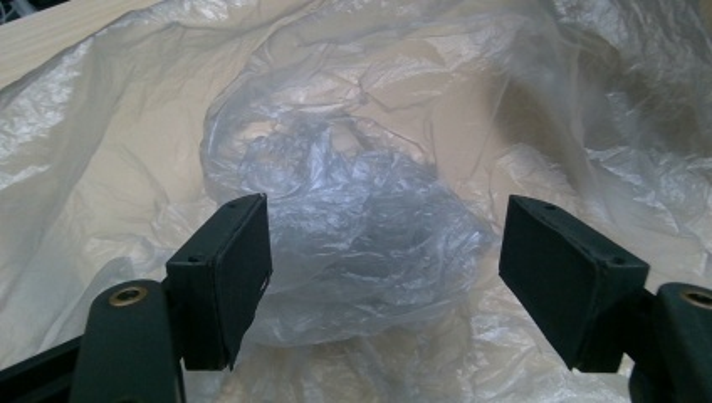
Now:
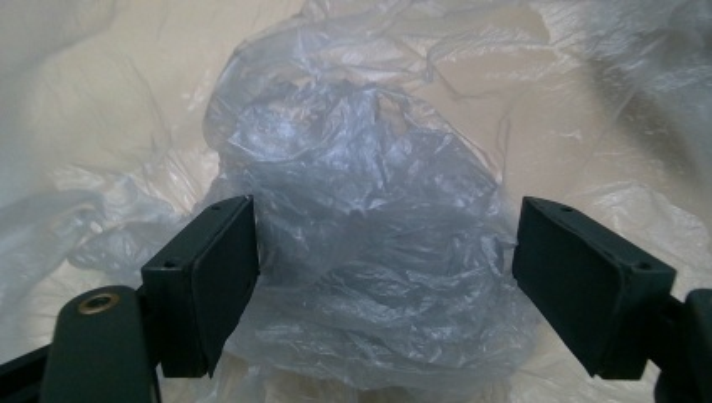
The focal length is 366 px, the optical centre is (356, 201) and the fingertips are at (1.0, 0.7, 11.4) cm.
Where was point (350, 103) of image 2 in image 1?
[318, 146]
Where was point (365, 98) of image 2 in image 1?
[324, 139]
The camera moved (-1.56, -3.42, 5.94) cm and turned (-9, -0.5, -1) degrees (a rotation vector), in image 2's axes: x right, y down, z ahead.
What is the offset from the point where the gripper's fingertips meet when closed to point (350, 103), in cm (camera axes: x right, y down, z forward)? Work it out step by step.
Same point in image 1: (318, 146)
Lens distortion: small
Corrected for the turn = (318, 146) rotated by (9, 0.5, 1) degrees = (321, 85)
Disparity in x = 321 - 350 = -29 px
Pixels from centre = 321 - 356 = -35 px
Depth = (focal length * move right - pixels from centre * move ahead) / disparity = (366 * (-1.56) - (-35) * 5.94) / (-29) = (-570.96 - (-207.9)) / (-29) = -363.06 / (-29) = 12.5 cm
Right of the camera = (x - centre x) * depth / focal length = (350 - 356) * 12.5 / 366 = -0.2 cm
Down from the camera = (y - centre y) * depth / focal length = (103 - 201) * 12.5 / 366 = -3.3 cm
From the fingertips = (right, down, depth) - fingertips = (-0.2, -3.3, 12.5) - (1.0, 0.7, 11.4) = (-1.2, -4.0, 1.1) cm
Would closing now pinch that exact spot? no
